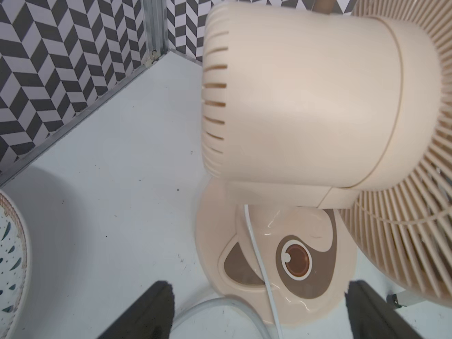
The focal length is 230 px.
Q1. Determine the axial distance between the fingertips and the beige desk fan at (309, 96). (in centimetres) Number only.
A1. 4.2

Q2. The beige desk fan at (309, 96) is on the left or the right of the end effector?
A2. right

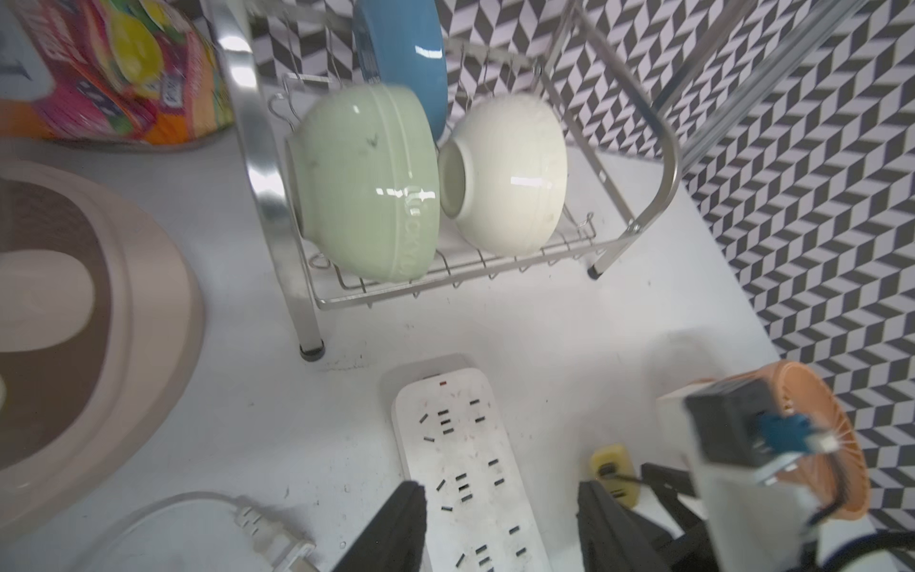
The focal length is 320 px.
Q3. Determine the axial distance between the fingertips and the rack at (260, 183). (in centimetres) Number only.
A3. 7.9

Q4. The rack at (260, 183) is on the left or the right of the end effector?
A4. left

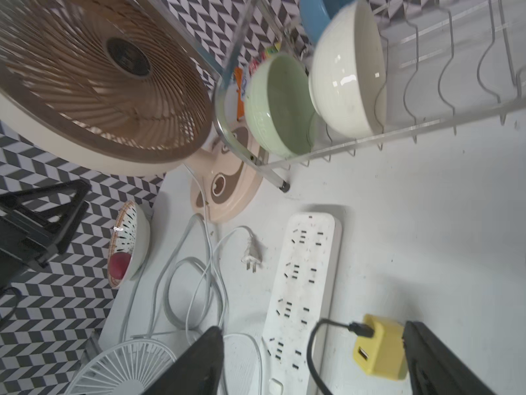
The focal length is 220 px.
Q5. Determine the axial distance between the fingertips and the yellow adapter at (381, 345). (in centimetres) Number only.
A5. 4.8

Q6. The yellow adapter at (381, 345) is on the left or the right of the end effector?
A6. right

